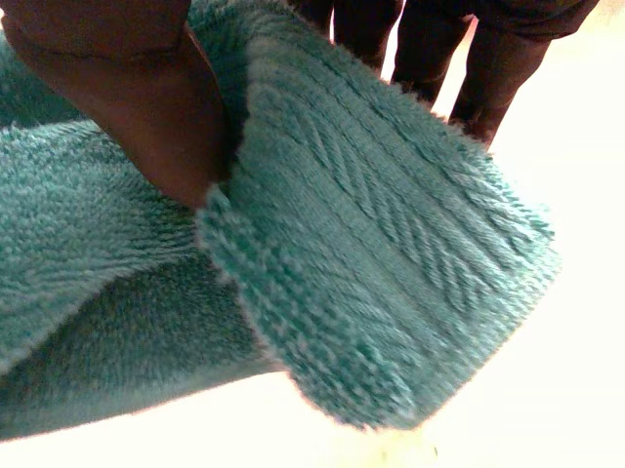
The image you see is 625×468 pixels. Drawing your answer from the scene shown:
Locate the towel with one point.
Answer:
(392, 263)

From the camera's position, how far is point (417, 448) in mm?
615
